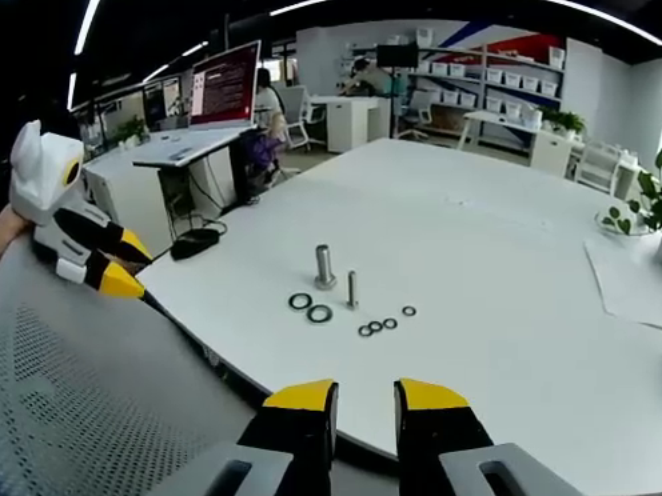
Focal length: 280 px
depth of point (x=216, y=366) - 32.7cm
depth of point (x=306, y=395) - 9.0cm
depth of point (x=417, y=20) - 396.0cm
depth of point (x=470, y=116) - 258.7cm
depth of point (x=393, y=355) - 30.8cm
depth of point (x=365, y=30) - 450.2cm
